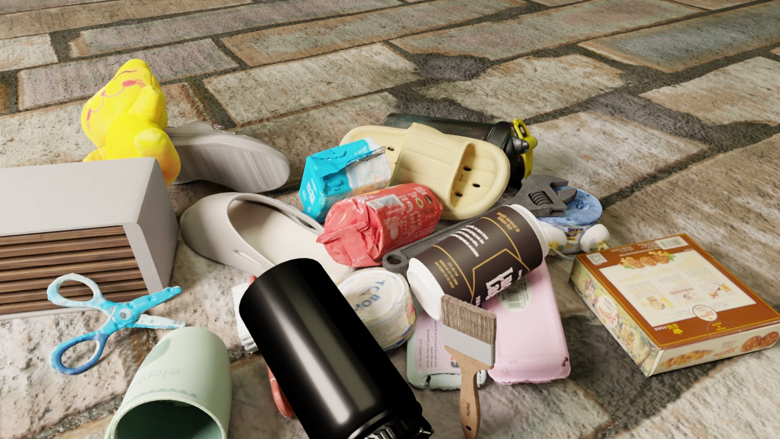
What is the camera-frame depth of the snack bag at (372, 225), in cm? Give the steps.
Edge pixels: (316, 241), (443, 207)
Real span across the line of sight ≈ 14.9 cm
Apparent span = sqrt((443 - 316)^2 + (241 - 207)^2) = 131 px
Focal length ≈ 560 px
Distance from the camera = focal length * real span / apparent span = 560 * 14.9 / 131 = 63.7 cm
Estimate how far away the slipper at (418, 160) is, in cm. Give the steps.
Edge pixels: (355, 127), (484, 212)
Real span across the line of sight ≈ 20.2 cm
Apparent span = sqrt((484 - 355)^2 + (212 - 127)^2) = 154 px
Distance from the camera = focal length * real span / apparent span = 560 * 20.2 / 154 = 73.5 cm
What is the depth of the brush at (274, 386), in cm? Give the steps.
Edge pixels: (248, 277), (287, 417)
Real span across the line of sight ≈ 14.0 cm
Apparent span = sqrt((287 - 248)^2 + (417 - 277)^2) = 145 px
Distance from the camera = focal length * real span / apparent span = 560 * 14.0 / 145 = 54.1 cm
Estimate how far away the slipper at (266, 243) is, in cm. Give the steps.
Edge pixels: (188, 208), (353, 270)
Real span across the line of sight ≈ 20.6 cm
Apparent span = sqrt((353 - 188)^2 + (270 - 208)^2) = 176 px
Distance from the camera = focal length * real span / apparent span = 560 * 20.6 / 176 = 65.5 cm
